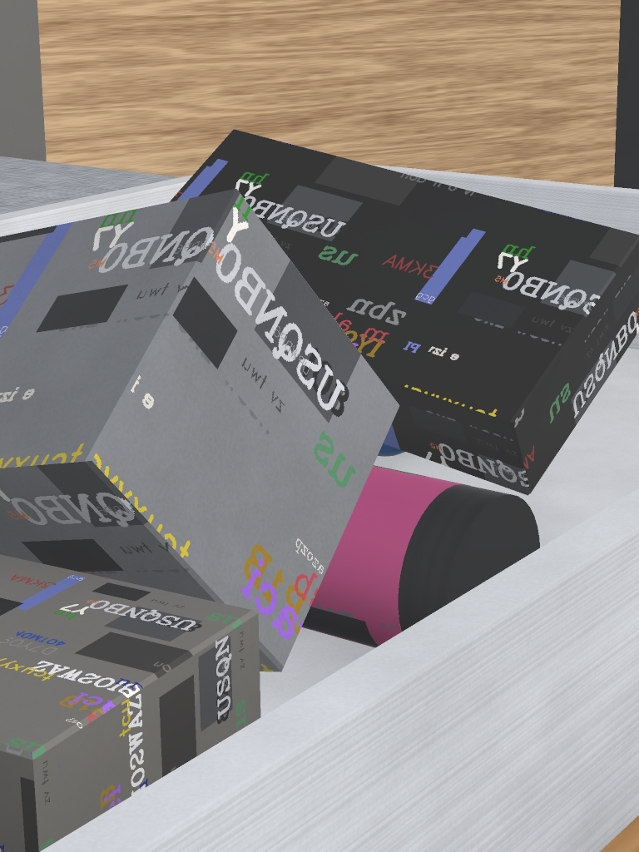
camera distance: pixel (339, 457) less than the box at (448, 299)? Yes or no?
Yes.
Of pixel (382, 372) and pixel (300, 487), which is a longer way from the camera?
Pixel (382, 372).
What's the z-distance of pixel (422, 299) from the camera? Report lengths in centimetres. Roughly is fine.
58 cm.
